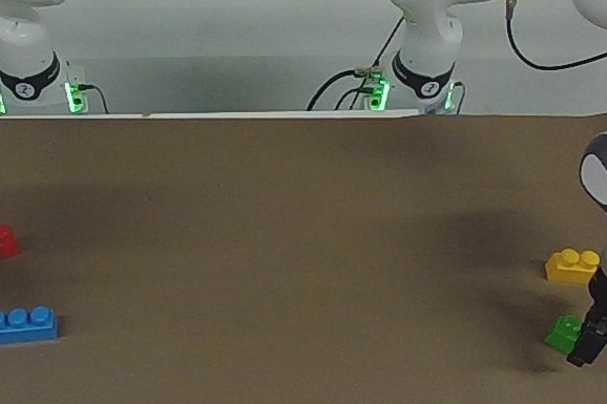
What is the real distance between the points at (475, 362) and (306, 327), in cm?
25.2
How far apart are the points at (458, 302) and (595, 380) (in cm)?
21.7
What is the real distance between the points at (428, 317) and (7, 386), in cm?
63.4
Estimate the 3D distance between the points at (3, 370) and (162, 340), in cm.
23.1
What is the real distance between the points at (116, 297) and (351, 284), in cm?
37.2
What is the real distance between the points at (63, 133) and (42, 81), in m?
0.154
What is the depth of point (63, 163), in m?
1.168
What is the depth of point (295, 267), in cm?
104.4
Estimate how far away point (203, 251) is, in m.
1.061
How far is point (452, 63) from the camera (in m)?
1.286
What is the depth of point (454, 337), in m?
0.975
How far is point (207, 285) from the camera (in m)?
1.020
